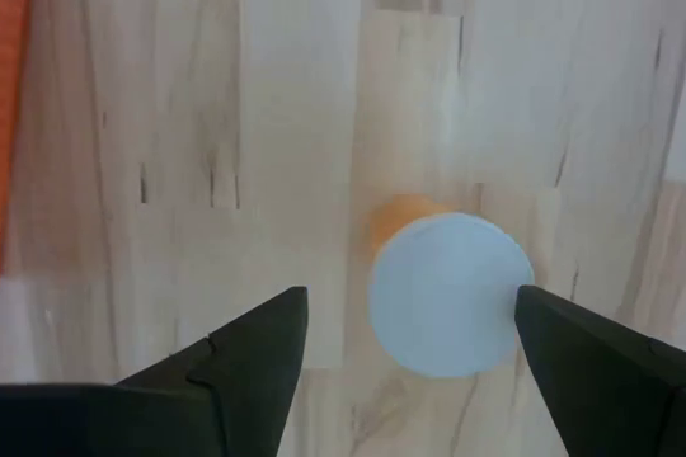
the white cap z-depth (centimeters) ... 8.9
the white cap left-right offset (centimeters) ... 0.7 right
